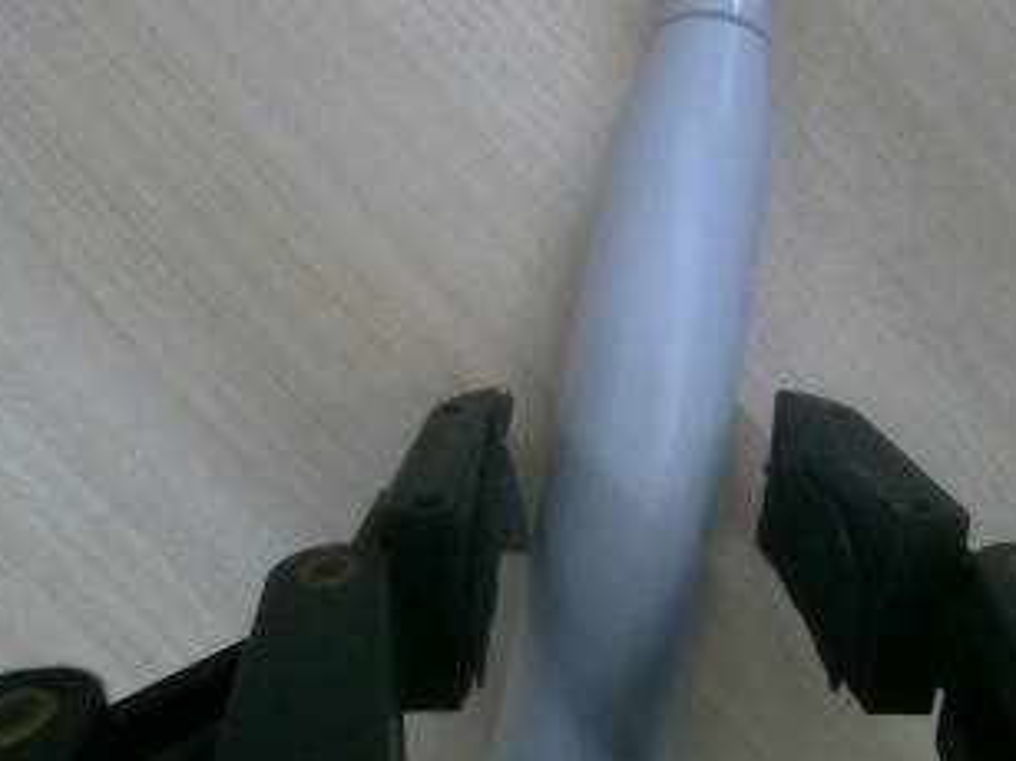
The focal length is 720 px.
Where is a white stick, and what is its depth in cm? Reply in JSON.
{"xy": [673, 256], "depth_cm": 10.2}
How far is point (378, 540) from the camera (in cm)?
6.9
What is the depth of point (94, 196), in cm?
11.7
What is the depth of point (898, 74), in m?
0.12
